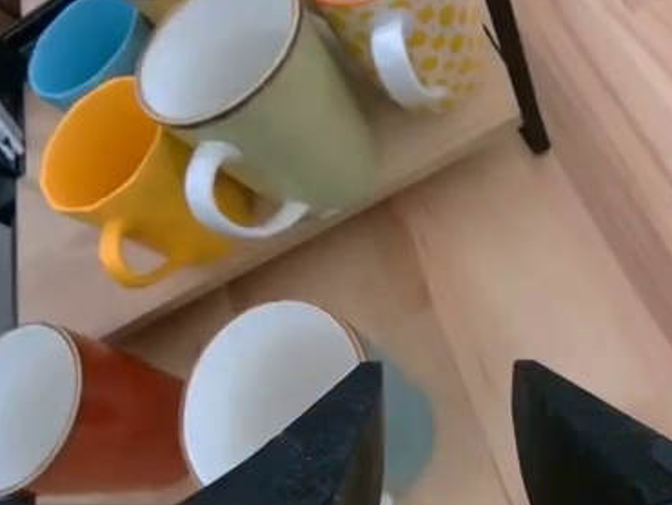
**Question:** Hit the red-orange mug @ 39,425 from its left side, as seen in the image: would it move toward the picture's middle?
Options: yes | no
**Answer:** yes

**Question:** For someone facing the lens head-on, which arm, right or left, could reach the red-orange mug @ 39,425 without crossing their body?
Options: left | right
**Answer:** right

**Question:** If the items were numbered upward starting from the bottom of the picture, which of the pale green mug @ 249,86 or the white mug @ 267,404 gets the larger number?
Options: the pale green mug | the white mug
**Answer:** the pale green mug

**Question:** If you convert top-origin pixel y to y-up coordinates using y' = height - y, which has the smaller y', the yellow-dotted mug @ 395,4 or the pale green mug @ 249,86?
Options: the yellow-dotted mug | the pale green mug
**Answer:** the pale green mug

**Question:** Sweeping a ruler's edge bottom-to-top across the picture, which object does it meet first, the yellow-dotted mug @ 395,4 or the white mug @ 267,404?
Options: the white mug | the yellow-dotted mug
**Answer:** the white mug

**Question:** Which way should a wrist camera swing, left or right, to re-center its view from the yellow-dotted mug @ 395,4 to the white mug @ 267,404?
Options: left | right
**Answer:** left

